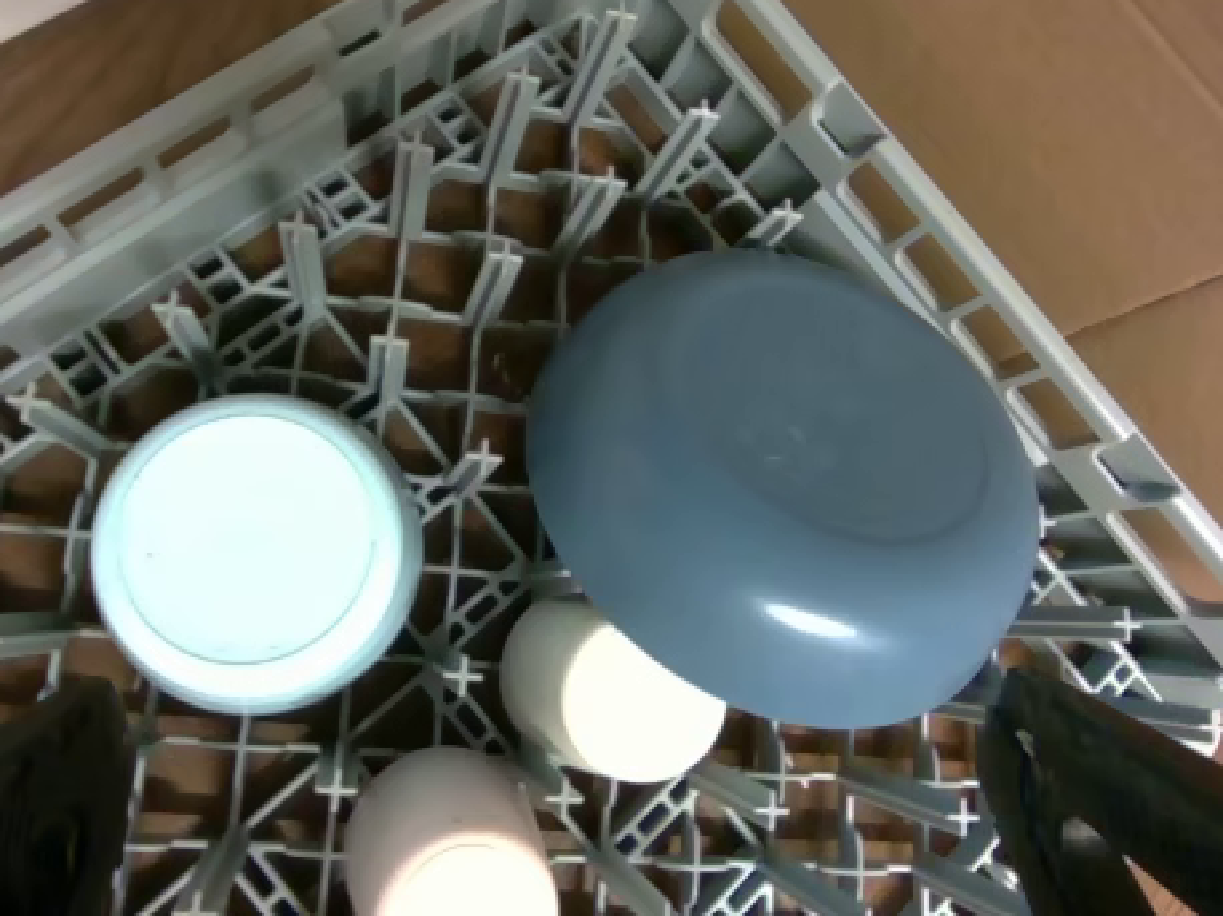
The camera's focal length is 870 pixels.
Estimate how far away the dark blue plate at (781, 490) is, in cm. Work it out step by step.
Physical span ≈ 18.2 cm
Edge pixels: (570, 332), (1000, 640)
Span in pixels = √((1000 − 570)² + (640 − 332)²) = 529 px
Depth = focal length × physical span ÷ span in pixels = 870 × 18.2 ÷ 529 = 29.9 cm
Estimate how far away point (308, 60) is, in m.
0.323
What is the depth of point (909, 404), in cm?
31.4
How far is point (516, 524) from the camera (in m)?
0.380
